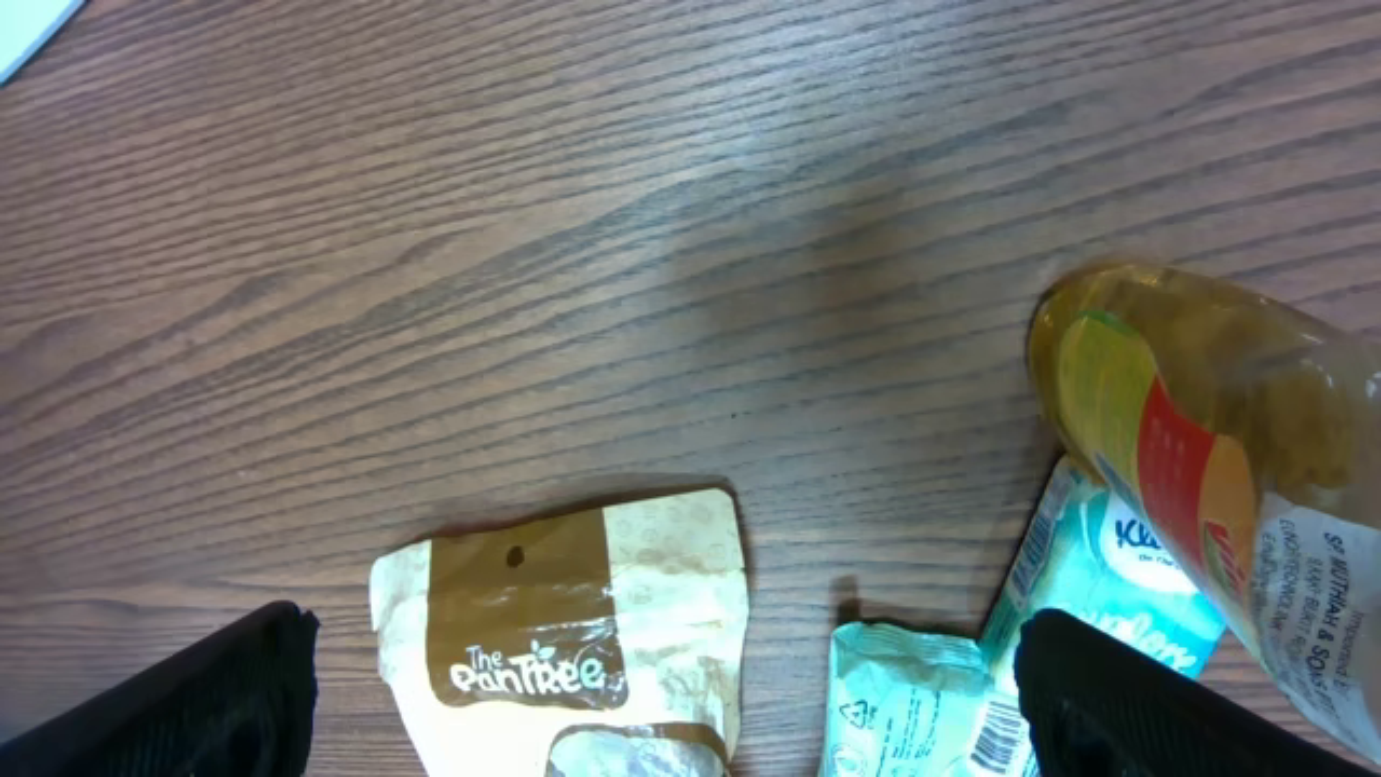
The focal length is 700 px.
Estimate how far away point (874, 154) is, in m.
0.199
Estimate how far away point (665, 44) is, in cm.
20.0
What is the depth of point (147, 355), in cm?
27.1
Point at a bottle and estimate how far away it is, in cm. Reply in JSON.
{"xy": [1211, 396], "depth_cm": 11.7}
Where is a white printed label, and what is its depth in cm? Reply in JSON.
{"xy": [1317, 581], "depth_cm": 8.8}
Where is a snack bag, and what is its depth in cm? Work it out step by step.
Position in the image: (564, 622)
Edges: (391, 684), (744, 628)
Apparent span = √((744 - 391)² + (684 - 628)²) = 357 px
Actual span ≈ 12.9 cm
Distance from the camera = focal length × actual span / apparent span = 700 × 12.9 / 357 = 25.3 cm
